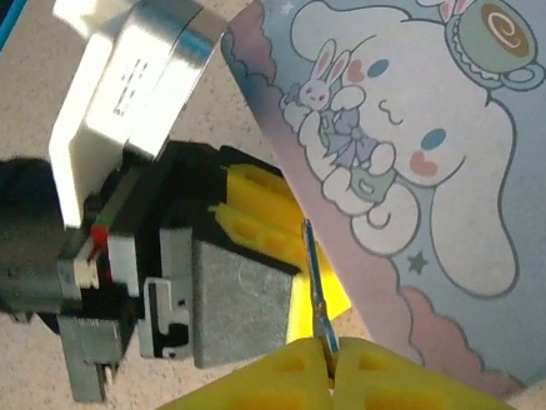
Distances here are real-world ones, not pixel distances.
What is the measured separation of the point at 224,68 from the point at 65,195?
0.680ft

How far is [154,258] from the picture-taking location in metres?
0.17

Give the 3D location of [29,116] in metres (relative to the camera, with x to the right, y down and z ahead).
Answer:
(-0.247, -0.091, 0.521)

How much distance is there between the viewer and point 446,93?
0.15 m

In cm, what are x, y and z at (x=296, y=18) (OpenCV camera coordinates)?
(1.0, -7.6, 19.6)

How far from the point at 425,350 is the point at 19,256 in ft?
0.45

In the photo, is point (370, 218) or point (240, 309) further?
point (240, 309)

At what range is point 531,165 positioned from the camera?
0.409ft

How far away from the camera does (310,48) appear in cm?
18.6

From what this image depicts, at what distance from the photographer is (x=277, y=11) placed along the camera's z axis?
0.20 metres

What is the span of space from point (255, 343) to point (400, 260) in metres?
0.07

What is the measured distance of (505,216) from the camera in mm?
125

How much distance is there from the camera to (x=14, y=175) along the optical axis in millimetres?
187

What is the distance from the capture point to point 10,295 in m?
0.18

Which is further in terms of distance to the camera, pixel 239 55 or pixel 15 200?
pixel 239 55

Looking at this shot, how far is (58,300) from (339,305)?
10.0cm

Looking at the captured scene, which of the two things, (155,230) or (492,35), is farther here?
(155,230)

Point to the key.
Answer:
(317, 285)
